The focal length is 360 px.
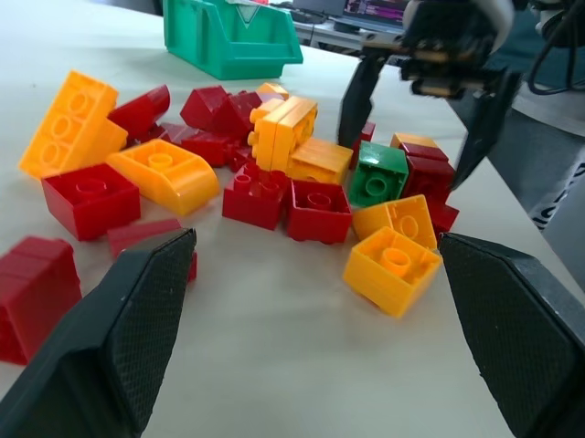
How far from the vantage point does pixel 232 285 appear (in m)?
0.171

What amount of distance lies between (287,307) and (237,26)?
1.524 feet

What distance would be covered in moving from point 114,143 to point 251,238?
0.099 m

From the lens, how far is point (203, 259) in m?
0.181

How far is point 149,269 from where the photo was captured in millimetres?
71

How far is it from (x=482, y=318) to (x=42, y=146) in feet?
0.737

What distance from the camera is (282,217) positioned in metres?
0.214

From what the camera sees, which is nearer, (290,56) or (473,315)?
(473,315)

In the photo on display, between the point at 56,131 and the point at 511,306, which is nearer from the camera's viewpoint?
the point at 511,306

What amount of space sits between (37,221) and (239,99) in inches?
5.87

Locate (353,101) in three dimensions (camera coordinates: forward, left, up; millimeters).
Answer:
(258, -44, 85)

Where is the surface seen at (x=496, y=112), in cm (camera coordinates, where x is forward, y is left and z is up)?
(21.1, -12.1, 6.4)

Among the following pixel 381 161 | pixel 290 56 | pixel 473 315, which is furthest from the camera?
pixel 290 56

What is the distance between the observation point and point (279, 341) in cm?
14.9

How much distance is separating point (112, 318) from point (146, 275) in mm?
12

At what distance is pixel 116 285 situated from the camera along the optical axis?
0.067 meters

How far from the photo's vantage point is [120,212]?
0.174 metres

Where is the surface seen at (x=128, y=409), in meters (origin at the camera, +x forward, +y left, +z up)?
(0.064, 0.029, -0.034)

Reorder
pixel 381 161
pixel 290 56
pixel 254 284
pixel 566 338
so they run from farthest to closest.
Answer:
pixel 290 56
pixel 381 161
pixel 254 284
pixel 566 338

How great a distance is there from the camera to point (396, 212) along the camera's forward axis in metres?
0.196

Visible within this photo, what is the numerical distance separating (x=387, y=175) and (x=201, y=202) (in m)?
0.115

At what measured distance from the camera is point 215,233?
198 millimetres

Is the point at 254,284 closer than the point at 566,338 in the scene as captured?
No
